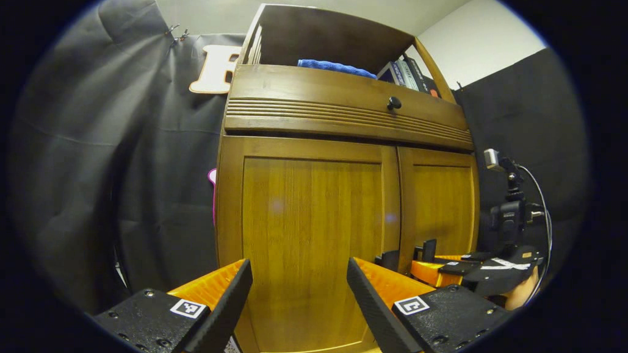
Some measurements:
Is the separation between the point at (429, 97) and the camera under 100 millimeters?
[A] No
[B] Yes
A
Now find how far the point at (425, 97) is from the point at (449, 133).
[A] 101 millimeters
[B] 489 millimeters
[C] 171 millimeters
[D] 289 millimeters
A
Is it the point at (411, 121) or the point at (303, 156) that's farther from the camera?
[A] the point at (303, 156)
[B] the point at (411, 121)
B
